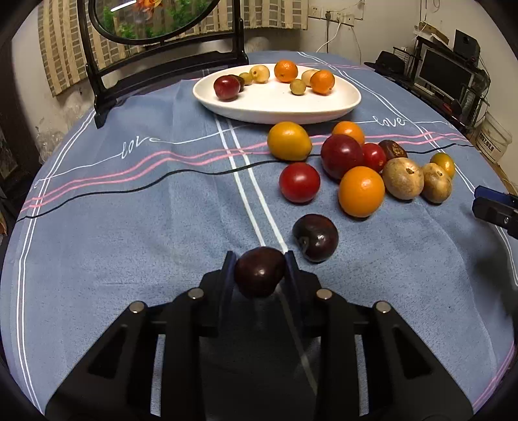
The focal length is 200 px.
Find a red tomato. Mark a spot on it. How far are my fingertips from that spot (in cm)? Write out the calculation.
Where the fingertips would meet: at (258, 257), depth ≈ 13.1 cm
Red tomato: at (299, 182), depth ≈ 14.2 cm
Ahead = object depth - fingertip depth = 14.2 - 13.1 = 1.1 cm
Right of the fingertips ≈ 3.0 cm
Down from the fingertips ≈ -5.1 cm
Straight-line distance = sqrt(ahead^2 + right^2 + down^2) = sqrt(1.1^2 + 3.0^2 + (-5.1)^2) = 6.0 cm
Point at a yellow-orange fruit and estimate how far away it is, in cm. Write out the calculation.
Position in the image: (289, 141)
Opposite edges: (267, 141), (311, 141)
Apparent size = 311 - 267 = 44 px
True size ≈ 4.0 cm
Distance from the camera = focal length * true size / apparent size = 200 * 4.0 / 44 = 18.2 cm
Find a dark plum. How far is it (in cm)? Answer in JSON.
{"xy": [259, 271], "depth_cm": 10.1}
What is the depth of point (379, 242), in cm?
13.2
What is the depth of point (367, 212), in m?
0.131
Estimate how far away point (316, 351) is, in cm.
8.8
